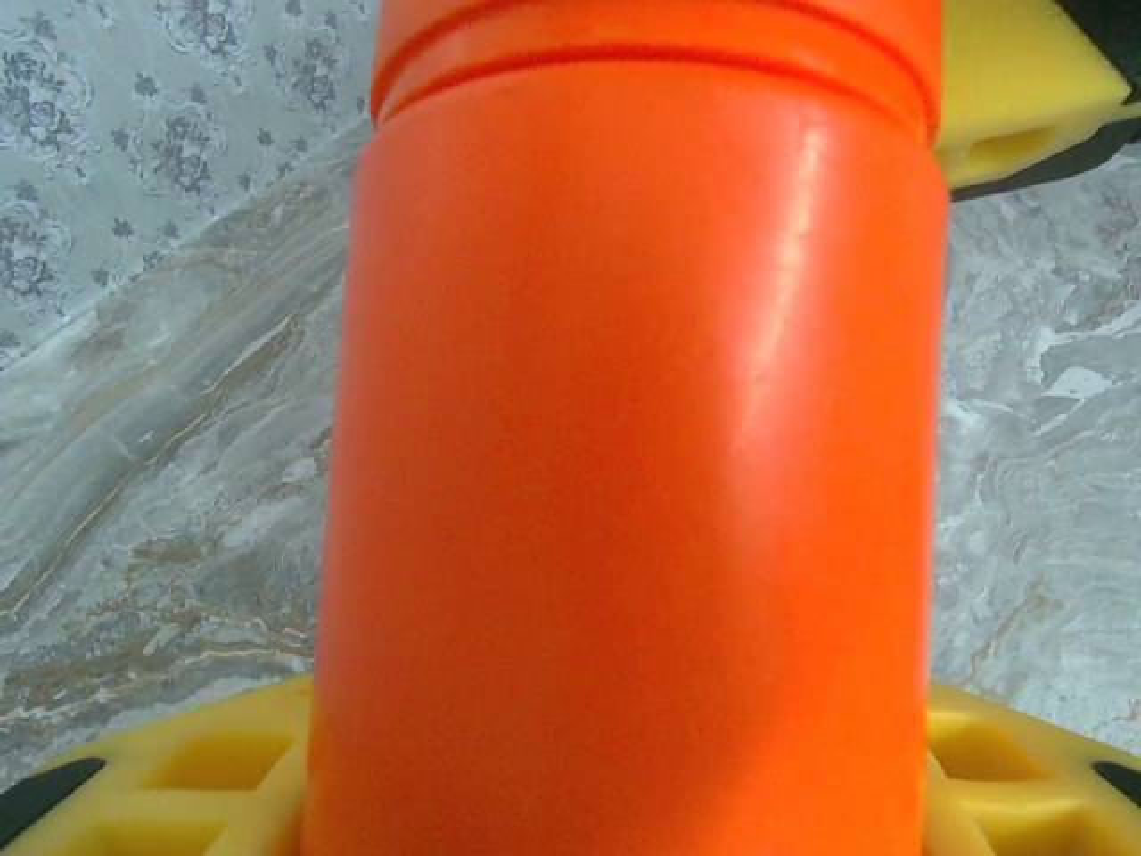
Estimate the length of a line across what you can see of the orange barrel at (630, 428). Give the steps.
True size ≈ 4.9 cm
Edges: (338, 415), (935, 442)
Size in the image = sqrt((935 - 338)^2 + (442 - 415)^2) = 598 px
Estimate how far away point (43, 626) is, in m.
0.303
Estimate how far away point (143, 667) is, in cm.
29.1
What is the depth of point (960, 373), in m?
0.370
